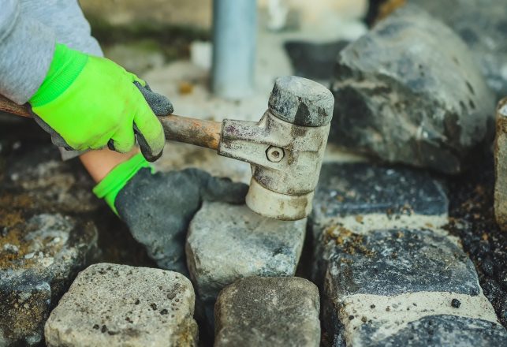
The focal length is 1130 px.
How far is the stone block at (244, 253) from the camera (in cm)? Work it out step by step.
Edges: (185, 251), (302, 251)
Physical size ≈ 10.8 cm
Apparent size = 302 - 185 = 117 px
Distance = focal length * physical size / apparent size = 1130 * 10.8 / 117 = 104.3 cm
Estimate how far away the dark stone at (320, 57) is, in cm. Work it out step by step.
Edges: (284, 44), (348, 43)
Physical size ≈ 8.2 cm
Apparent size = sqrt((348 - 284)^2 + (44 - 43)^2) = 64 px
Distance = focal length * physical size / apparent size = 1130 * 8.2 / 64 = 144.8 cm
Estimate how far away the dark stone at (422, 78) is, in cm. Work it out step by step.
Edges: (411, 4), (411, 165)
Physical size ≈ 16.7 cm
Apparent size = 165 - 4 = 161 px
Distance = focal length * physical size / apparent size = 1130 * 16.7 / 161 = 117.2 cm
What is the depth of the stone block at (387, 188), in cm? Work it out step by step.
Edges: (313, 200), (445, 192)
Physical size ≈ 13.4 cm
Apparent size = sqrt((445 - 313)^2 + (200 - 192)^2) = 132 px
Distance = focal length * physical size / apparent size = 1130 * 13.4 / 132 = 114.7 cm
